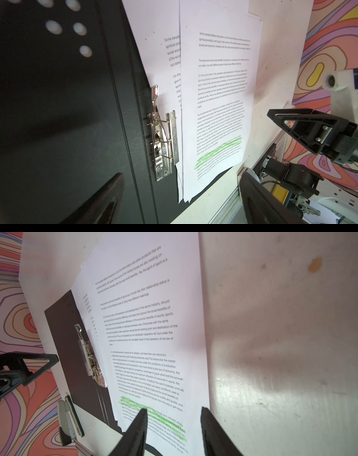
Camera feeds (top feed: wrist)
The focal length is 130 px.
what's the side-to-side gap from the fingers to the metal spine clip at x=160, y=143
Roughly is fine. -> left: 24 mm
How far ahead of the fingertips, in the direction they point, is the metal spine clip at x=160, y=143? Roughly is fine. -> 71 mm
